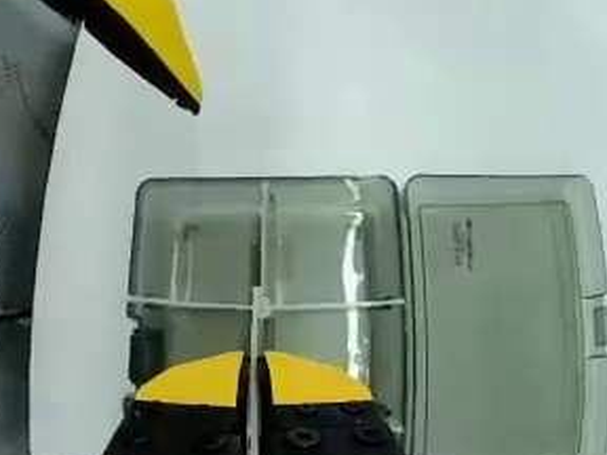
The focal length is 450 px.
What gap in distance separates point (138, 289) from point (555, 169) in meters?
0.242

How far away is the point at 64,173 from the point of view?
24.1cm

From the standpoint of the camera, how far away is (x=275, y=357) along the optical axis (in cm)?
11.3

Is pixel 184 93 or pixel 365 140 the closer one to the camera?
pixel 184 93

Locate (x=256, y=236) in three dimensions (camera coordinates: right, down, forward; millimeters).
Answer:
(-25, 5, 233)

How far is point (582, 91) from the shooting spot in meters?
0.257

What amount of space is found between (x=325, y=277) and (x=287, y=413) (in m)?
0.141

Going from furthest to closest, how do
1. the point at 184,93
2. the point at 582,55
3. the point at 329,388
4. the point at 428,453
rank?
the point at 582,55
the point at 428,453
the point at 184,93
the point at 329,388

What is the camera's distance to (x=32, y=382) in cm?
21.0

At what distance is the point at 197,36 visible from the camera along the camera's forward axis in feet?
0.867

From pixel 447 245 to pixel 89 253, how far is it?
18.9 centimetres

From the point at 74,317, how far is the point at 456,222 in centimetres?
20.6

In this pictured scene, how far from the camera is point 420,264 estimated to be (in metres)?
0.199

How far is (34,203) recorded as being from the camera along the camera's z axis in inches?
10.17

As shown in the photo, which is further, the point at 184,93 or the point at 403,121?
the point at 403,121

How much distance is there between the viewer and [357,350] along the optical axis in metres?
0.219

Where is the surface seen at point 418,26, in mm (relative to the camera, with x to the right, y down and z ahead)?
(80, -129, 267)

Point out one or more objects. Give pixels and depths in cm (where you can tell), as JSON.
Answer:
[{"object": "thin clear divider", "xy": [260, 277]}, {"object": "dual guide fixture", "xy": [159, 255], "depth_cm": 21.0}]
